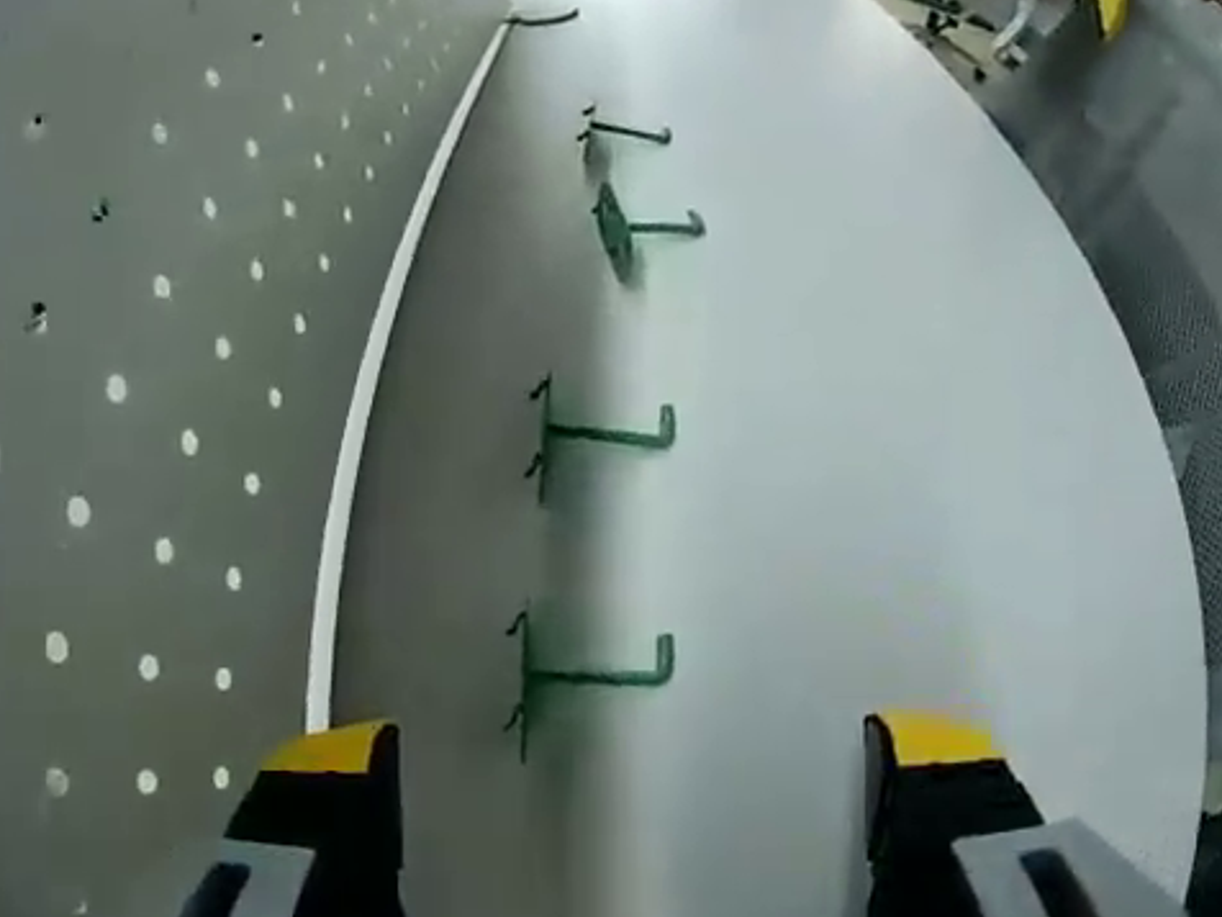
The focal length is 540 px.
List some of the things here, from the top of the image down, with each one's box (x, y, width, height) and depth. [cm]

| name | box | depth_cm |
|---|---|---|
| green metal hook | [593, 180, 113, 105] | 19.6 |
| green metal hook | [524, 375, 154, 128] | 17.2 |
| green metal hook | [503, 604, 172, 159] | 14.7 |

